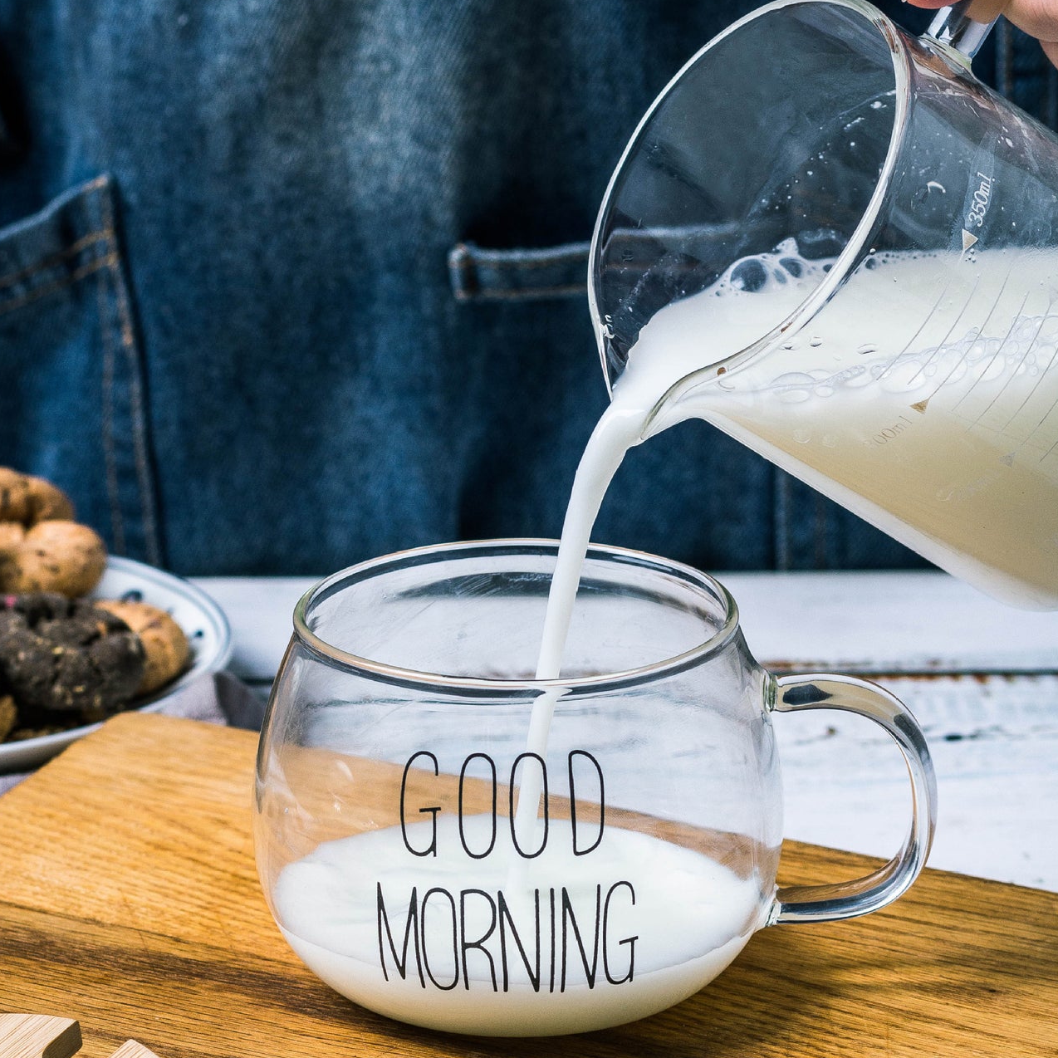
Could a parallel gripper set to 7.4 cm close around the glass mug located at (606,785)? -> no
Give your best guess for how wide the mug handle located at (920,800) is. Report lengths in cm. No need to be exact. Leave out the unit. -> 3
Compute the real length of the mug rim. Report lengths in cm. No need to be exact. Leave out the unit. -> 8
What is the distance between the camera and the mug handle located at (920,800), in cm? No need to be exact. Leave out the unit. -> 39
